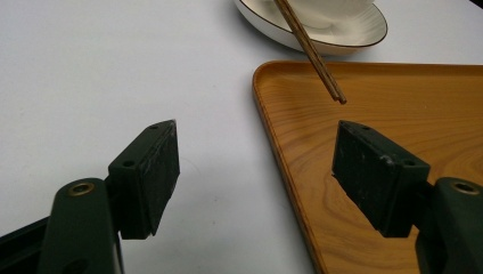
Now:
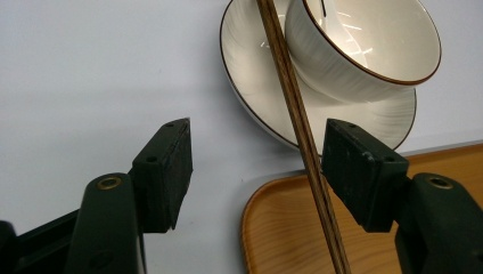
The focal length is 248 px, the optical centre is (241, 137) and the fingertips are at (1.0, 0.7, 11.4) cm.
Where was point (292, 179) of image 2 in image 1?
[293, 63]
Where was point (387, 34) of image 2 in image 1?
out of view
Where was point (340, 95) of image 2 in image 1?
[328, 13]
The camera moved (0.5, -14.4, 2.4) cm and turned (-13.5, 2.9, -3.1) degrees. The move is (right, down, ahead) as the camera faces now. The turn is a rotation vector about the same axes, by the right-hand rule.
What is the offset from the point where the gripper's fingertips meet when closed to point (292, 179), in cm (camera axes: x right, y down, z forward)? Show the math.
Match in image 1: (293, 63)
Lens distortion: small
Without the rotation = (293, 63) rotated by (13.5, -2.9, 3.1) degrees = (291, -3)
Parallax in y = -3 - 179 = -182 px
Pixels from centre = -3 - 137 = -140 px
Depth = (focal length · move down - pixels from centre · move ahead) / parallax = (248 · (-14.4) - (-140) · 2.4) / (-182) = (-3571.2 - (-336)) / (-182) = -3235.2 / (-182) = 17.8 cm
Right of the camera = (x - centre x) · depth / focal length = (292 - 241) · 17.8 / 248 = 3.7 cm
Down from the camera = (y - centre y) · depth / focal length = (179 - 137) · 17.8 / 248 = 3.0 cm
Offset = (right, down, depth) - fingertips = (3.7, 3.0, 17.8) - (1.0, 0.7, 11.4) = (2.7, 2.3, 6.4) cm
Between the fingers? no
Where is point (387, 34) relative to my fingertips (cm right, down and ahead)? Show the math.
Match in image 1: out of view, so can't triangulate
Depth by eye ≈ 20.2 cm
Right of the camera = (x - centre x) · depth / focal length = (387 - 241) · 20.2 / 248 = 11.9 cm
Down from the camera = (y - centre y) · depth / focal length = (34 - 137) · 20.2 / 248 = -8.4 cm
Offset = (right, down, depth) - fingertips = (11.9, -8.4, 20.2) - (1.0, 0.7, 11.4) = (10.9, -9.1, 8.8) cm
Between the fingers? no
